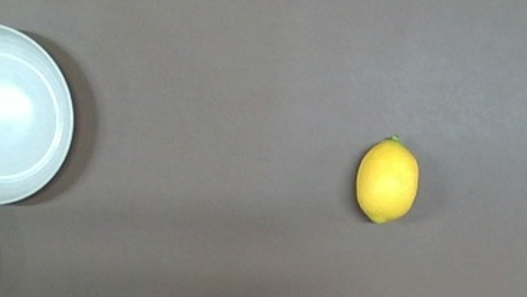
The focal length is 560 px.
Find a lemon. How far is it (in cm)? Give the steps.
Location: (386, 175)
Edges: (387, 139), (387, 221)
Size in the image = 221 - 139 = 82 px
Physical size: about 8.5 cm
Depth = focal length * physical size / size in the image = 560 * 8.5 / 82 = 58.0 cm
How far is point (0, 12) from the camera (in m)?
0.62
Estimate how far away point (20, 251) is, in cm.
65.2
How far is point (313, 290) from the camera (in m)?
0.64
